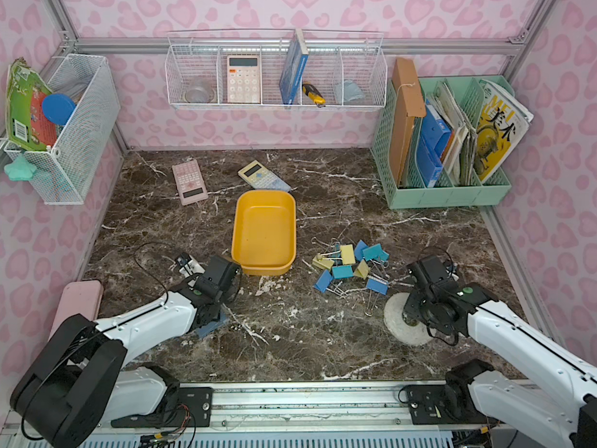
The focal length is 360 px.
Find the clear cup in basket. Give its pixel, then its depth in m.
(194, 95), 0.980 m
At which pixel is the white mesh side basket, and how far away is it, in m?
(91, 82), 0.837 m
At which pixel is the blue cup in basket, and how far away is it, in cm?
(347, 91), 103.4 cm
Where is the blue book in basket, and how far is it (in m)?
(294, 67), 0.889 m
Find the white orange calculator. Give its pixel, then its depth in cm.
(243, 82), 96.3 cm
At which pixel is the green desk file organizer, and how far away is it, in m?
(438, 142), 0.975 m
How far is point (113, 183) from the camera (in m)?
1.20
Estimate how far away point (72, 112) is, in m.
0.77
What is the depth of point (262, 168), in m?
1.16
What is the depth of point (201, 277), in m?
0.71
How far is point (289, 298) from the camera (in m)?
0.90
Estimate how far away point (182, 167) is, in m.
1.17
